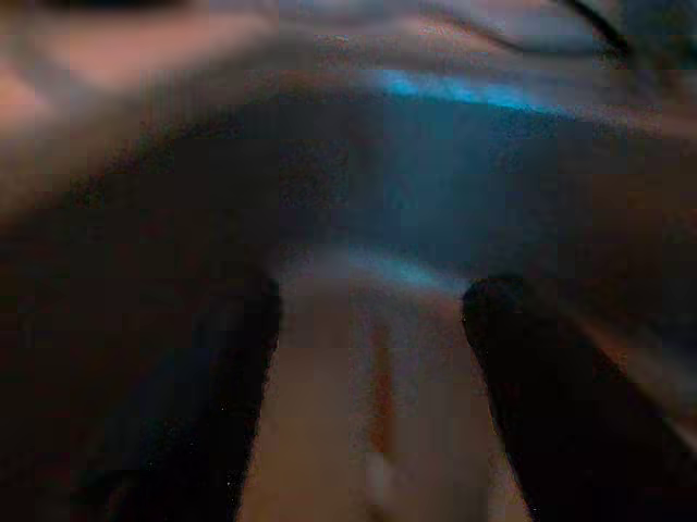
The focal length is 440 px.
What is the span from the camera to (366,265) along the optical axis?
1.187ft

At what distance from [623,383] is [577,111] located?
0.22m

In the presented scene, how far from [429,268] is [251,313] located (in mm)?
279

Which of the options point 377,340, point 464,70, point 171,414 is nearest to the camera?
point 171,414

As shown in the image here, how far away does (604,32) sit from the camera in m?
0.27

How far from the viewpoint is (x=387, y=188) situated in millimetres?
322

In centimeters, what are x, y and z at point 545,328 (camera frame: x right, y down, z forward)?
(3.5, 1.3, 7.7)

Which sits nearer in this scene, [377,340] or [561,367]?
[561,367]

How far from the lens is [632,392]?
6.5cm

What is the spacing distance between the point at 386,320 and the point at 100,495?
0.967 feet

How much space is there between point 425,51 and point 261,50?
0.10 m

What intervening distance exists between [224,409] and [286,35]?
29.1 cm

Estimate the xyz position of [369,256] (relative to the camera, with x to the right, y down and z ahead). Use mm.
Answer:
(19, 2, 361)

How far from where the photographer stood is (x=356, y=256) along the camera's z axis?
362 mm

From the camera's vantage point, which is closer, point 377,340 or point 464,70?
point 464,70

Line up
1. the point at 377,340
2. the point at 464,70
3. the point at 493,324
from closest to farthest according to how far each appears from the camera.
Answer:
the point at 493,324 < the point at 464,70 < the point at 377,340

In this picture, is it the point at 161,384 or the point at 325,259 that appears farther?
the point at 325,259

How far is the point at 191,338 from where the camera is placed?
7.4 centimetres

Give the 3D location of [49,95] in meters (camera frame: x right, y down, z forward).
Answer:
(-0.151, -0.081, 0.221)

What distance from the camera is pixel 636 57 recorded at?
0.26 metres

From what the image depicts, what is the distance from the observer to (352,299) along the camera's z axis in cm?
35.2

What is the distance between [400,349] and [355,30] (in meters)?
0.23

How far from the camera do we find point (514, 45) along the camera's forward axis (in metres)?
0.28
